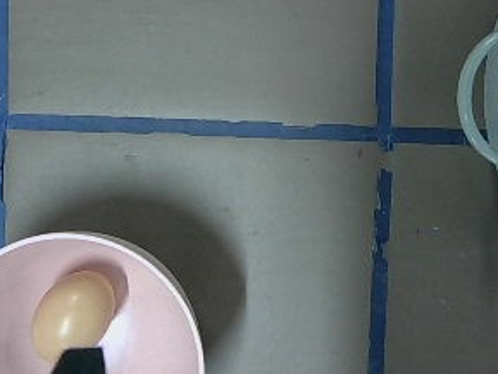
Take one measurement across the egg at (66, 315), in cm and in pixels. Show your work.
Physical size ≈ 4.9 cm
Edge pixels: (33, 330), (114, 296)
Apparent size = sqrt((114 - 33)^2 + (330 - 296)^2) = 88 px
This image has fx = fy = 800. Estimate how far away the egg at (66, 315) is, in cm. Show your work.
Distance = focal length * physical size / apparent size = 800 * 4.9 / 88 = 44.5 cm
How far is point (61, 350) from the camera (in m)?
0.461
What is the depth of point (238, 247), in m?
0.499
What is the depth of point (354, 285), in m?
0.498
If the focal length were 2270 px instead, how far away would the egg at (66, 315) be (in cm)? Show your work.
Distance = focal length * physical size / apparent size = 2270 * 4.9 / 88 = 126.4 cm
